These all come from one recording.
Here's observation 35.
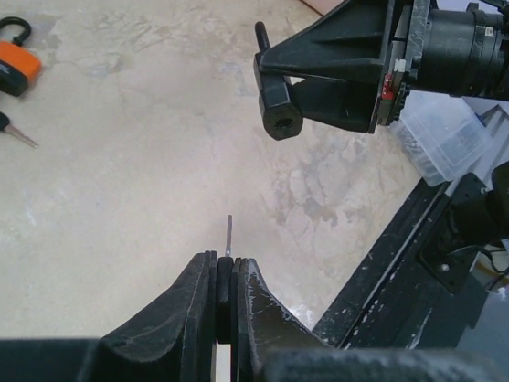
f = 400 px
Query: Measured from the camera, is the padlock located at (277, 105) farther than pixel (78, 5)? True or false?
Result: false
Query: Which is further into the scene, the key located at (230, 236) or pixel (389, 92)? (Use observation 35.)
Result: key located at (230, 236)
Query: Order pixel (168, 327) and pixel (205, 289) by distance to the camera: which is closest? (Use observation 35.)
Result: pixel (168, 327)
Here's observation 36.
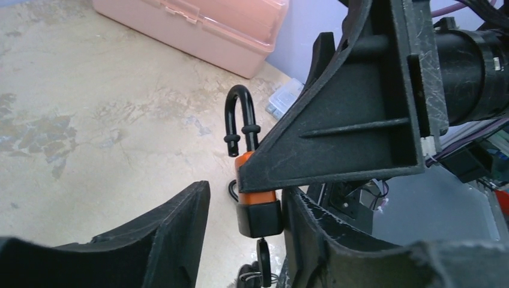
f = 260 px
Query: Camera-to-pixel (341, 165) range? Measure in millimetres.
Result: 124
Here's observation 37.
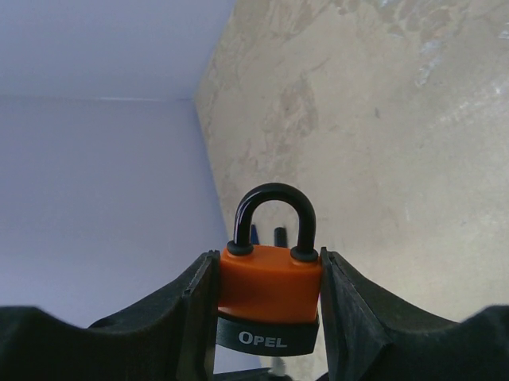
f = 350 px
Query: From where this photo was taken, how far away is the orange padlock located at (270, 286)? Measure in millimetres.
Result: 132
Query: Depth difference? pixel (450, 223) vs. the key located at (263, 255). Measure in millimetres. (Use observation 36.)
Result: 539
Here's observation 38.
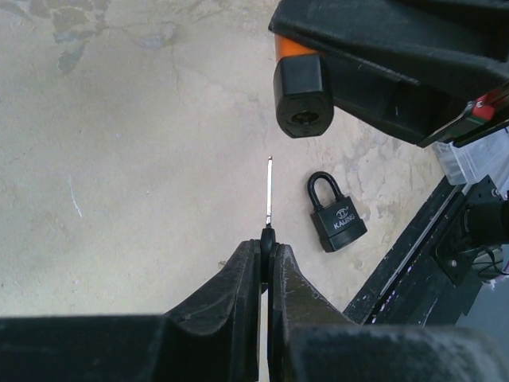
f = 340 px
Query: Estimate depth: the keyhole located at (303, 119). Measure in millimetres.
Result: 149
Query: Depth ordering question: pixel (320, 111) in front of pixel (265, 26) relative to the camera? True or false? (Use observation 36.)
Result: true
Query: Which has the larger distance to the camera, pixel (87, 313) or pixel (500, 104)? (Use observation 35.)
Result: pixel (500, 104)
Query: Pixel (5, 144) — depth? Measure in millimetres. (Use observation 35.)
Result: 357
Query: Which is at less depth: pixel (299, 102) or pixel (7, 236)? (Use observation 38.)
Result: pixel (299, 102)
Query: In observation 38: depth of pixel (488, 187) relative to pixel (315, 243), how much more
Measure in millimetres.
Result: 138
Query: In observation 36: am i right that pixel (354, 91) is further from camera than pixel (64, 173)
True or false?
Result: false
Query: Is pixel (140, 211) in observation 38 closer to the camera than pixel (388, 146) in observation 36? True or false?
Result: false
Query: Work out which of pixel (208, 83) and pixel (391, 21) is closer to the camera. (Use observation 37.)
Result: pixel (391, 21)
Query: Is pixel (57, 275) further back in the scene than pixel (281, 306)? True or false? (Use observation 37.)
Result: true
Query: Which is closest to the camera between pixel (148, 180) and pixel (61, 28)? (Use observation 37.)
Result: pixel (61, 28)
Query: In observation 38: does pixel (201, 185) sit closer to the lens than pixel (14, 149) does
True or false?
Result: false
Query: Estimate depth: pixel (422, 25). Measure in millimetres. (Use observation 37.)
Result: 296
